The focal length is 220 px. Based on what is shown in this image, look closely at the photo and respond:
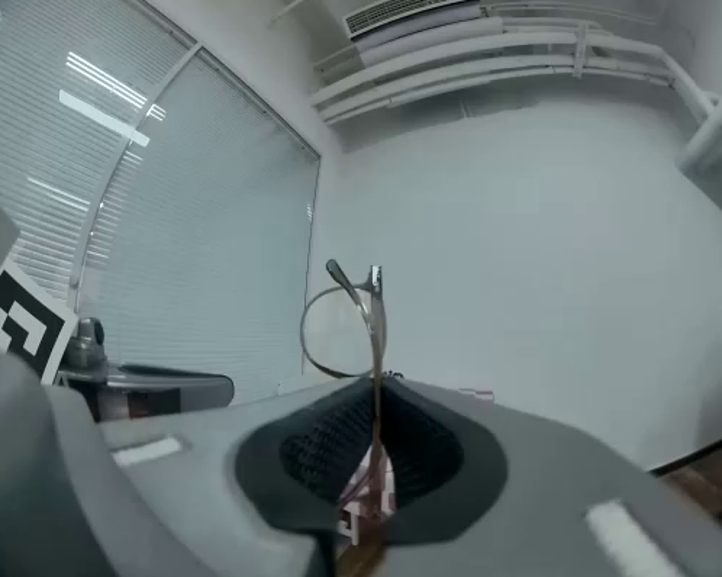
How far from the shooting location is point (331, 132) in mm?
1564

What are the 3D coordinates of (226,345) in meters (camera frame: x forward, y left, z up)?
(0.887, 0.590, -0.257)

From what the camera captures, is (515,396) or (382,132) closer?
(515,396)

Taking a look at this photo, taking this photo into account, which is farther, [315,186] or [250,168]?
[315,186]

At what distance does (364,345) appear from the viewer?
1.39 meters

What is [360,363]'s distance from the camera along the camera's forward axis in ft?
4.54

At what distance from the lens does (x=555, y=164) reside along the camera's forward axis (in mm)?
923

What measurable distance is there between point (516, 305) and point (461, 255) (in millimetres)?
410

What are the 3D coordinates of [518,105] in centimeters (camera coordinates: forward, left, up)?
(105.0, -113.8, 133.9)

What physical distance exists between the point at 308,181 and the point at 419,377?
1.42 metres

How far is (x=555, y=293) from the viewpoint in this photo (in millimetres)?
895

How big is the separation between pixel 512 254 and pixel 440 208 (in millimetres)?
525

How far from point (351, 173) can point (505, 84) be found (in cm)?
149.9

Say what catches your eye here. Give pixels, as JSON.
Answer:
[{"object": "glasses", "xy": [374, 322]}]

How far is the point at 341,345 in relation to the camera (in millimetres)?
1464

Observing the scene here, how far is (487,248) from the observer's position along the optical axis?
3.609ft

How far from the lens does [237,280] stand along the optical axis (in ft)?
3.10
